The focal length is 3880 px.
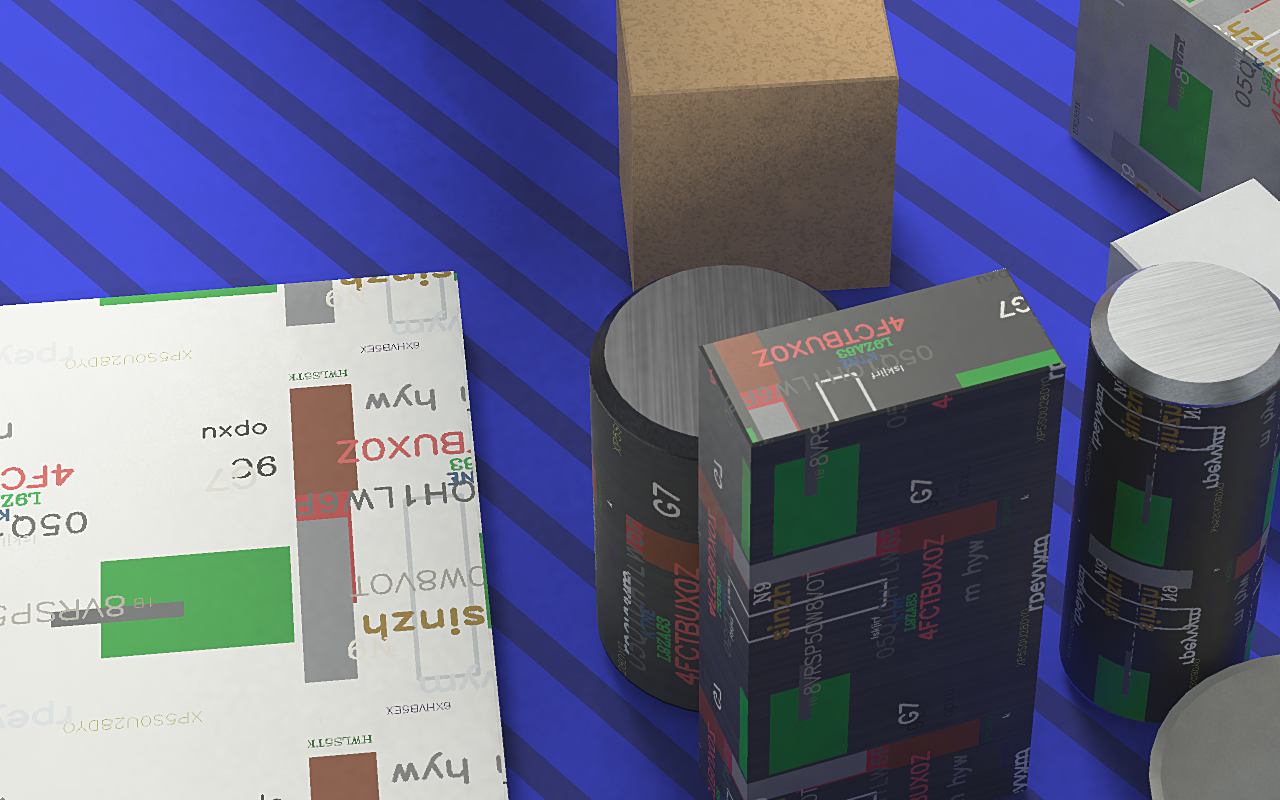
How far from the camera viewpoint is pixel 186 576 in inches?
43.01

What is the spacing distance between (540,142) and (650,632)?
0.243 m

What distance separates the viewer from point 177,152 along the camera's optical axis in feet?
4.108

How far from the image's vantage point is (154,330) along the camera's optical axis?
1163 millimetres

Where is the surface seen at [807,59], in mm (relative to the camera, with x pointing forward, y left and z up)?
(1149, -50, 101)

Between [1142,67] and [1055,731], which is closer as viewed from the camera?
[1055,731]

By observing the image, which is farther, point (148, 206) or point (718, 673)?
point (148, 206)

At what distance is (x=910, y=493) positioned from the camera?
3.146 ft

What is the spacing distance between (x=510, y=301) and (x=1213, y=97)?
0.735 ft

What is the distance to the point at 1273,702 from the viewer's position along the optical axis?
41.89 inches

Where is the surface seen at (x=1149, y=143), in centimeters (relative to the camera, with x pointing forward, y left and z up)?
(121.7, -16.0, 8.0)

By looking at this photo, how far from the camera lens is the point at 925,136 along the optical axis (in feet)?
4.112

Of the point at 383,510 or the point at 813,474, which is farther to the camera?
the point at 383,510

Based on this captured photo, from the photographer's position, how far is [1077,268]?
1.209 metres

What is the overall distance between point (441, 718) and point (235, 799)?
0.199ft

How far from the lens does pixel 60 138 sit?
4.127 ft

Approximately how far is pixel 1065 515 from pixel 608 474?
166 millimetres

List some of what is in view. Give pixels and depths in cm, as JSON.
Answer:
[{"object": "can", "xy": [1171, 485], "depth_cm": 100.6}]
